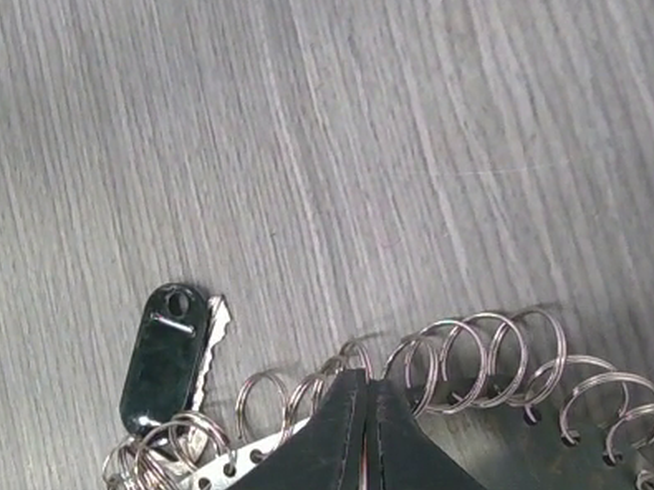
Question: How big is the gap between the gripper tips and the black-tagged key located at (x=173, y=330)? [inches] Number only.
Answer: 2.7

